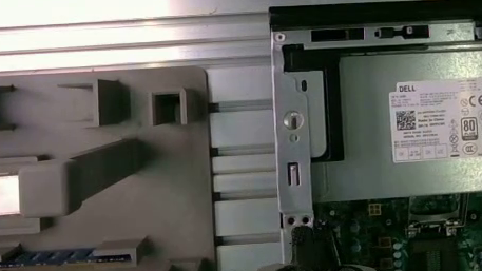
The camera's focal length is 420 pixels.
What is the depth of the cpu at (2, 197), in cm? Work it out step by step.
True size ≈ 3.4 cm
Endpoints: (2, 175), (3, 215)
Size in pixels = √((3 - 2)² + (215 - 175)²) = 40 px
Distance = focal length · true size / size in pixels = 420 · 3.4 / 40 = 35.7 cm
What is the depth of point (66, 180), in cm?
23.0
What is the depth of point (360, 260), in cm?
35.5
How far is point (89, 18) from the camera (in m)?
0.378
